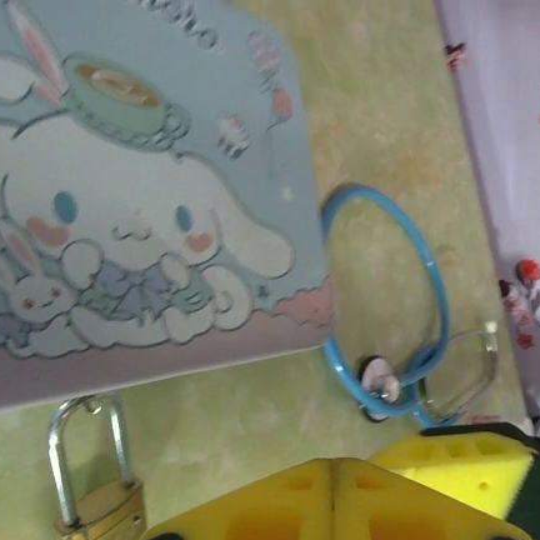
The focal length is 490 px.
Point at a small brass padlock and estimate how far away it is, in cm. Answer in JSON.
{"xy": [100, 525], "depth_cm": 16.5}
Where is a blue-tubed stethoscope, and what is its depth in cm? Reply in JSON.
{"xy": [379, 388], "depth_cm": 33.1}
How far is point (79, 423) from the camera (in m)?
0.18
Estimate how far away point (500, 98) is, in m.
0.61
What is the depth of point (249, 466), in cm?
24.6
